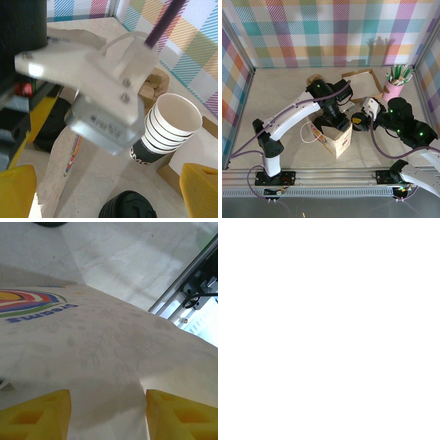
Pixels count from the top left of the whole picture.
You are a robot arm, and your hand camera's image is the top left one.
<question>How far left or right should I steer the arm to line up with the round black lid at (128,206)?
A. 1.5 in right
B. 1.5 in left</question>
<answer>A. 1.5 in right</answer>
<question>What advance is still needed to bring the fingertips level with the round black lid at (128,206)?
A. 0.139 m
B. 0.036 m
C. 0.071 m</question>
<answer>A. 0.139 m</answer>
